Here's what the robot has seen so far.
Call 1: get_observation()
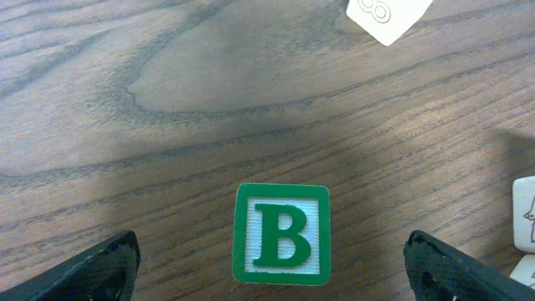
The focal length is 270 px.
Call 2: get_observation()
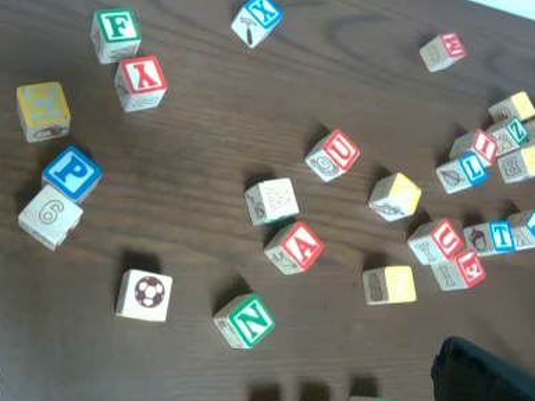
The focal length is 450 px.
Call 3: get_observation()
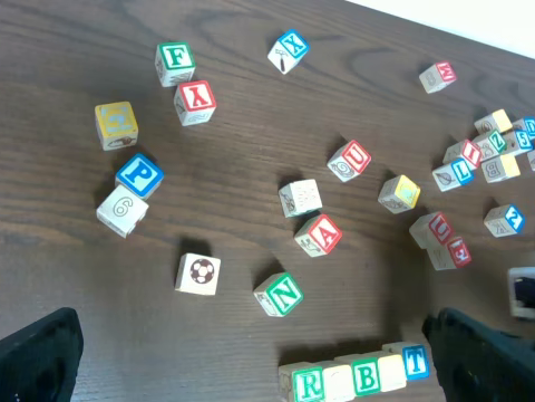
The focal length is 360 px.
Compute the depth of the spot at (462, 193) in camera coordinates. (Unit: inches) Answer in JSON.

{"value_in": 19.7}

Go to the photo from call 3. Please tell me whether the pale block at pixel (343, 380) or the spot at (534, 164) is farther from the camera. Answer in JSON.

{"value": "spot at (534, 164)"}

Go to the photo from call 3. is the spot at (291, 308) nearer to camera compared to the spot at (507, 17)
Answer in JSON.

{"value": true}

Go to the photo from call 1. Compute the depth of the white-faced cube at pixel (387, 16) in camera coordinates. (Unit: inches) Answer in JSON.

{"value_in": 4.9}

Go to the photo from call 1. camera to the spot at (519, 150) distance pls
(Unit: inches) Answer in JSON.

{"value_in": 4.8}

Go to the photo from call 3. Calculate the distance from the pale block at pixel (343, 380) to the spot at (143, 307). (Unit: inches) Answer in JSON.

{"value_in": 7.5}

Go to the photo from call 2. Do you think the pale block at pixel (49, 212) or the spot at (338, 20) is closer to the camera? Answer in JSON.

{"value": "pale block at pixel (49, 212)"}

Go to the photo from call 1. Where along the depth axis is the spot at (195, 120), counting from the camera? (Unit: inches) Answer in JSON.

{"value_in": 5.1}

